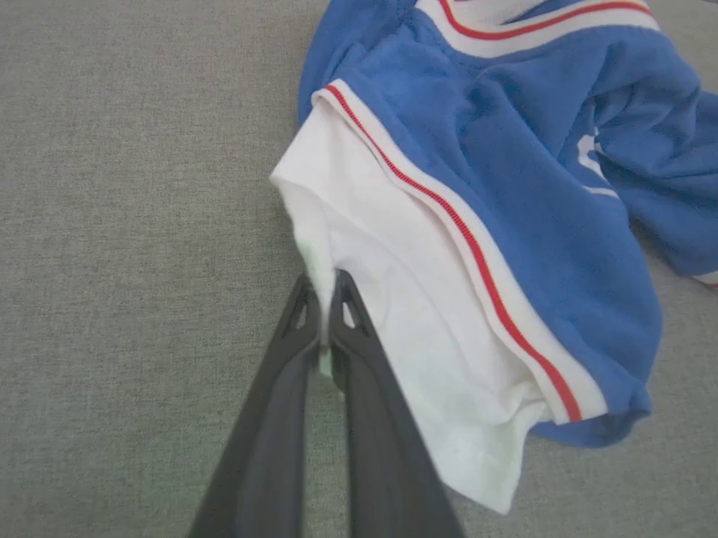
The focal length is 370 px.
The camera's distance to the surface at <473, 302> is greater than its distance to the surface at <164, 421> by 2.3 cm.
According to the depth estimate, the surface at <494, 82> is 17.3 cm from the camera.
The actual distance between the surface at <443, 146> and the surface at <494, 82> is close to 4.0 cm.
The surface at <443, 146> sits 16.7 cm from the camera.
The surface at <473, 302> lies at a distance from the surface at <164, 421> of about 12.5 cm.
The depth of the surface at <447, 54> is 18.9 cm.
